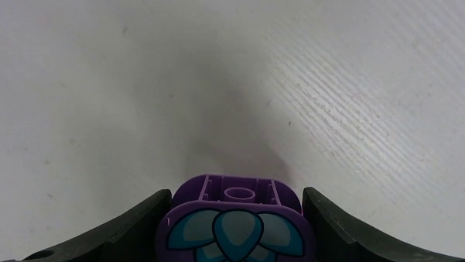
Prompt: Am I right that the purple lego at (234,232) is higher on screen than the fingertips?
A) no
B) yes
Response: A

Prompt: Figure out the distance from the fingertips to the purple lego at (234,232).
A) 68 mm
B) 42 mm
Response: B

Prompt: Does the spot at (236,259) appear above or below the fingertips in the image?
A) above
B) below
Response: B

